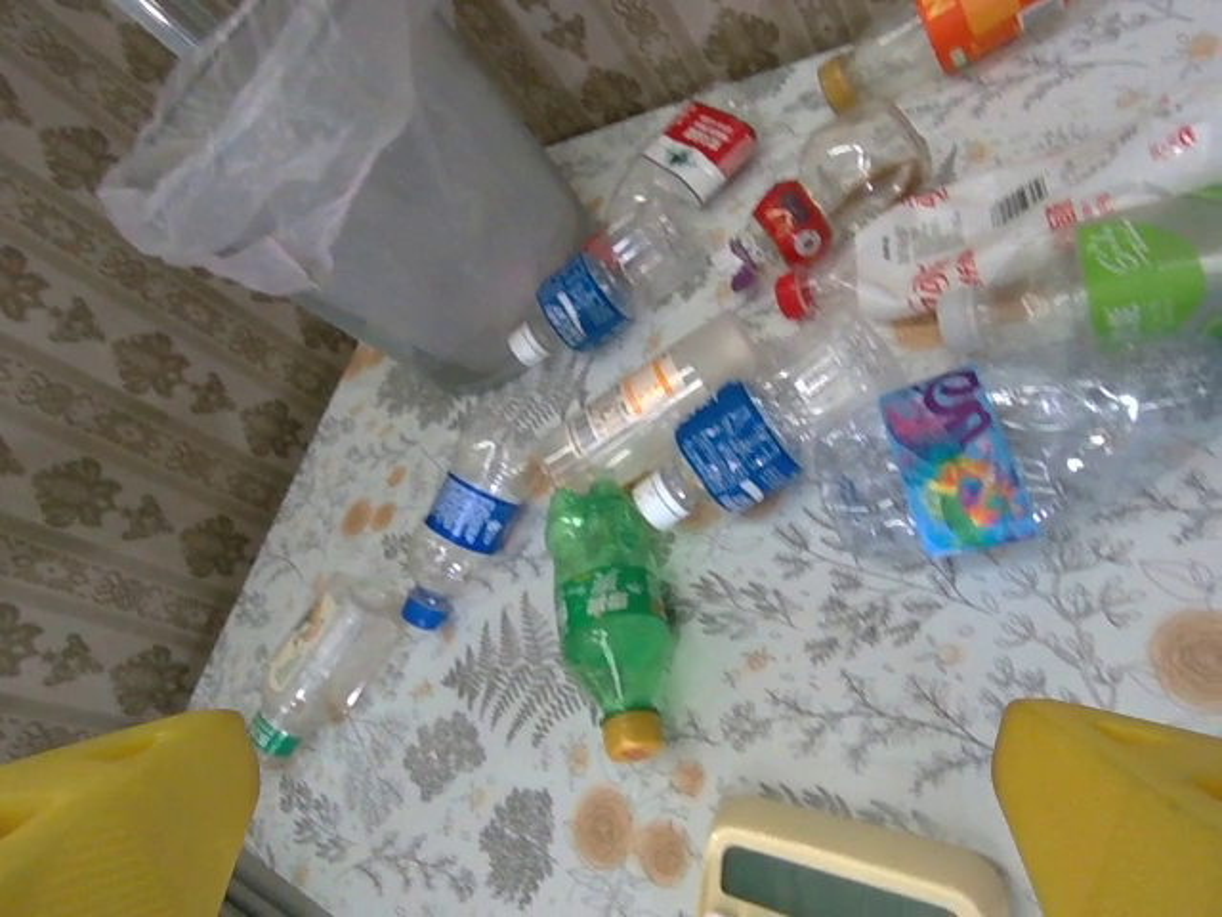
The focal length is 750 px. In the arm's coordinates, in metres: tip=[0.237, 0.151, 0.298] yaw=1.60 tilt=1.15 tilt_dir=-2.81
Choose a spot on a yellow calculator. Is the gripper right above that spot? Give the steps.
Yellow calculator: pixel (778, 860)
Going straight down, the gripper lands at: (1041, 894)
Gap right in the picture ≈ -0.096 m
Gap up in the picture ≈ 0.019 m
Picture right, in the arm's axes = (cos(yaw), sin(yaw)) = (cos(1.60), sin(1.60)) = (-0.029, 1.000)
Picture up, in the arm's axes = (-sin(yaw), cos(yaw)) = (-1.000, -0.029)
Move = gap right * picture right + gap up * picture up = -0.096 * (-0.029, 1.000) + 0.019 * (-1.000, -0.029) = (-0.016, -0.097) m
Target = tip + move = (0.237, 0.151) + (-0.016, -0.097) = (0.221, 0.054) m
Distance to move = sqrt((-0.016)^2 + (-0.097)^2) = 0.098 m
Lined up (within 0.02 m)? 0.098 >= 0.02, so no
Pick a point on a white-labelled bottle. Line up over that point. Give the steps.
White-labelled bottle: pixel (617, 438)
Going straight down, the gripper lands at: (1041, 894)
Gap right in the picture ≈ -0.152 m
Gap up in the picture ≈ 0.252 m
Picture right, in the arm's axes = (cos(yaw), sin(yaw)) = (cos(1.60), sin(1.60)) = (-0.029, 1.000)
Picture up, in the arm's axes = (-sin(yaw), cos(yaw)) = (-1.000, -0.029)
Move = gap right * picture right + gap up * picture up = -0.152 * (-0.029, 1.000) + 0.252 * (-1.000, -0.029) = (-0.248, -0.159) m
Target = tip + move = (0.237, 0.151) + (-0.248, -0.159) = (-0.011, -0.008) m
Distance to move = sqrt((-0.248)^2 + (-0.159)^2) = 0.295 m
Already lined up (within 0.02 m)? 0.295 >= 0.02, so no
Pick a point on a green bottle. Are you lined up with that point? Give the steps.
Green bottle: pixel (617, 640)
Going straight down, the gripper lands at: (1041, 894)
Gap right in the picture ≈ -0.155 m
Gap up in the picture ≈ 0.123 m
Picture right, in the arm's axes = (cos(yaw), sin(yaw)) = (cos(1.60), sin(1.60)) = (-0.029, 1.000)
Picture up, in the arm's axes = (-sin(yaw), cos(yaw)) = (-1.000, -0.029)
Move = gap right * picture right + gap up * picture up = -0.155 * (-0.029, 1.000) + 0.123 * (-1.000, -0.029) = (-0.119, -0.159) m
Target = tip + move = (0.237, 0.151) + (-0.119, -0.159) = (0.118, -0.008) m
Distance to move = sqrt((-0.119)^2 + (-0.159)^2) = 0.199 m
Lined up (within 0.02 m)? 0.199 >= 0.02, so no
